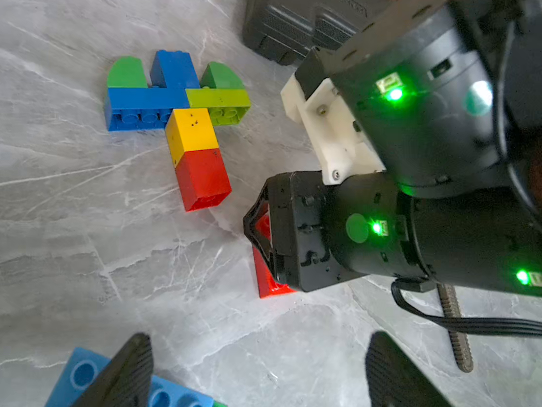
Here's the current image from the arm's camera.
Q1. please estimate depth for the point at x=387, y=95
(in inches) Number only.
A1. 4.2

Q2. The point at x=309, y=280 and the point at x=229, y=318: which is further from the camera?
A2. point at x=229, y=318

Q3. Quick one: depth of the point at x=106, y=271 (inches)? Number only.
A3. 9.3

Q4. is the point at x=486, y=344 more distant from the lens than the point at x=528, y=198
A4. Yep.

Q5. what is distance of the point at x=478, y=236 to the camera
(in inches) Number only.
A5. 5.3

